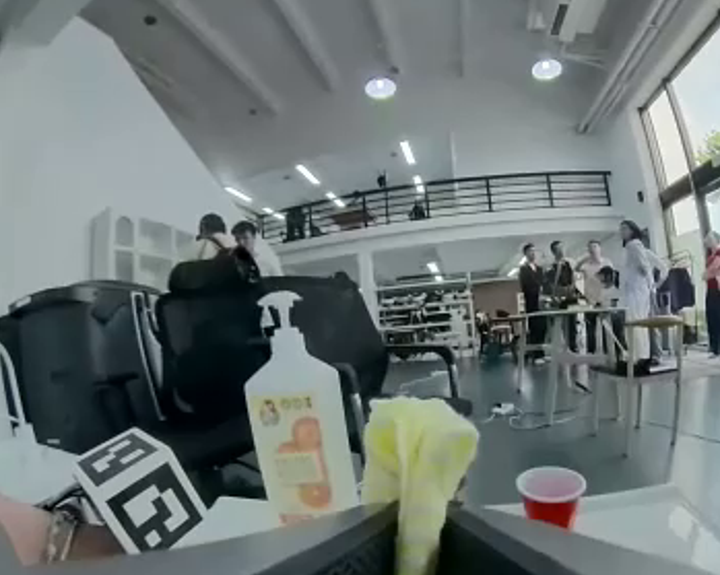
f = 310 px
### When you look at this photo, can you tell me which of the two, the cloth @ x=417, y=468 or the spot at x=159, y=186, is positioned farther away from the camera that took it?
the spot at x=159, y=186

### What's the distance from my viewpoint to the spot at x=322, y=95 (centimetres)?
594.2 cm

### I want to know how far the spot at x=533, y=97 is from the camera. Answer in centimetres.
515.1 cm

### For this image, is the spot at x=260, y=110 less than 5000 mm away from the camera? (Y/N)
N

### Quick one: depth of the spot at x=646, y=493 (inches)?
9.3 in

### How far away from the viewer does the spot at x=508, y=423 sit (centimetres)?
176.6 cm

